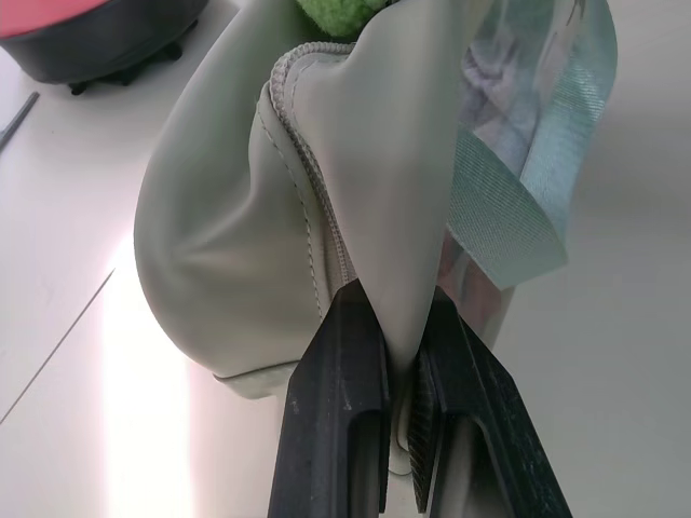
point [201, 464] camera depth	19.8 cm
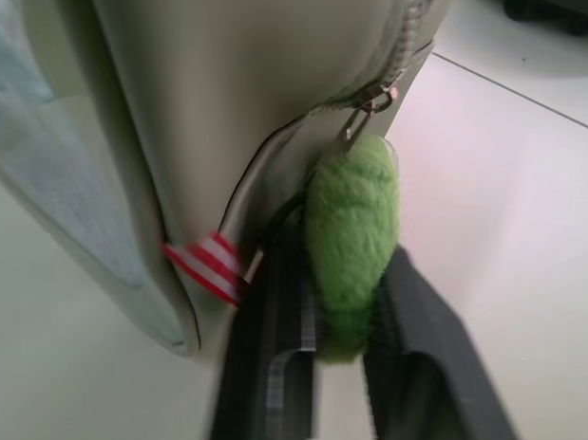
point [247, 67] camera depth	5.6 cm
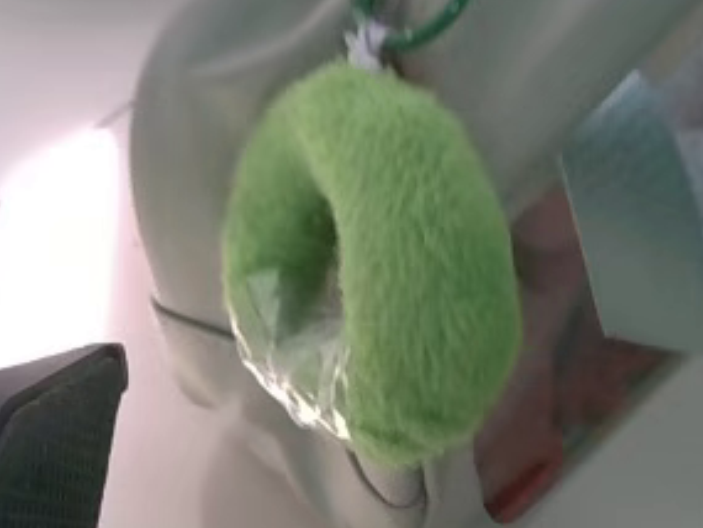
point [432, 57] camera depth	14.4 cm
